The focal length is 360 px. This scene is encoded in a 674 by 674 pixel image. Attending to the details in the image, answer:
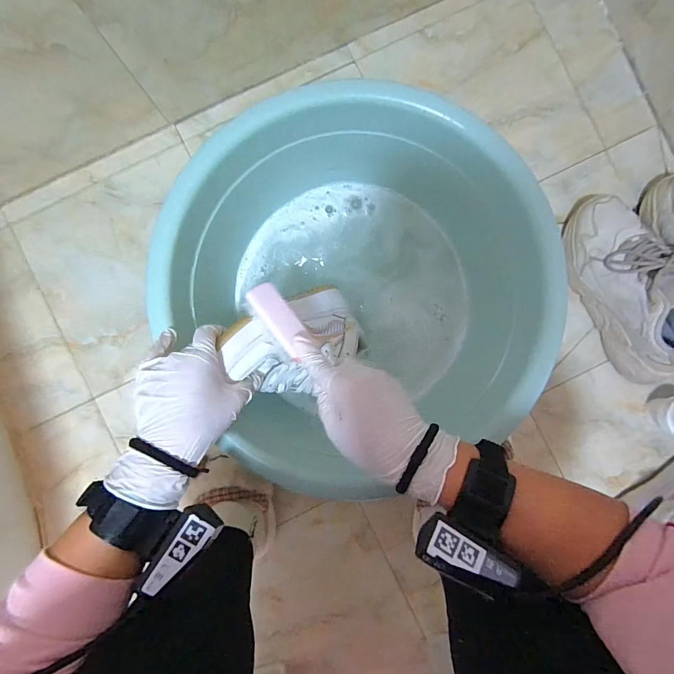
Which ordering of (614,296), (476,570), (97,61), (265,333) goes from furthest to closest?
(614,296), (97,61), (265,333), (476,570)

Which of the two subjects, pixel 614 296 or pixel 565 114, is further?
pixel 565 114

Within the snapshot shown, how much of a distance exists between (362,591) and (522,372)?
421 millimetres

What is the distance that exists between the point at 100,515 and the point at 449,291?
474mm

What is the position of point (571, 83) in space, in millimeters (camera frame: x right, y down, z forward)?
(375, -404, 582)

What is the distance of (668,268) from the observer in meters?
0.472

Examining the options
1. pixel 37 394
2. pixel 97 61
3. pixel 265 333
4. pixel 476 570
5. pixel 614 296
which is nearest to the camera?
pixel 476 570

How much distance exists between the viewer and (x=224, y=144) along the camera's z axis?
0.398m

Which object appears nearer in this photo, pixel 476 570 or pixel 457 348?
pixel 476 570

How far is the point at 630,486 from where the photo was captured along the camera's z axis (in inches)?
21.71

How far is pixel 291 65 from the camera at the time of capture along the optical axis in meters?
0.566

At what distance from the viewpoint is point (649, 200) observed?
1.829ft

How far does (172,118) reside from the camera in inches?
21.99

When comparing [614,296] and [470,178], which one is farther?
[614,296]

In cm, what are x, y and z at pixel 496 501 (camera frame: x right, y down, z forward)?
(11.9, 12.3, 27.3)

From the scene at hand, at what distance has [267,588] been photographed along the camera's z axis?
543 millimetres

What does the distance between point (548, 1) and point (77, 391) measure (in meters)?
0.948

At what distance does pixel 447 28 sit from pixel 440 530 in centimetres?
69.2

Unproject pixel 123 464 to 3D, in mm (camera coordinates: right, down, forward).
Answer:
(-170, 102, 290)

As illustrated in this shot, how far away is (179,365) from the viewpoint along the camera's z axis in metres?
0.321

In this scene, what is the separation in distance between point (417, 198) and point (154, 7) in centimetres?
37.4

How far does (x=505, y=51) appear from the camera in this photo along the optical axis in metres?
0.576

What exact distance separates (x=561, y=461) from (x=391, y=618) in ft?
1.163
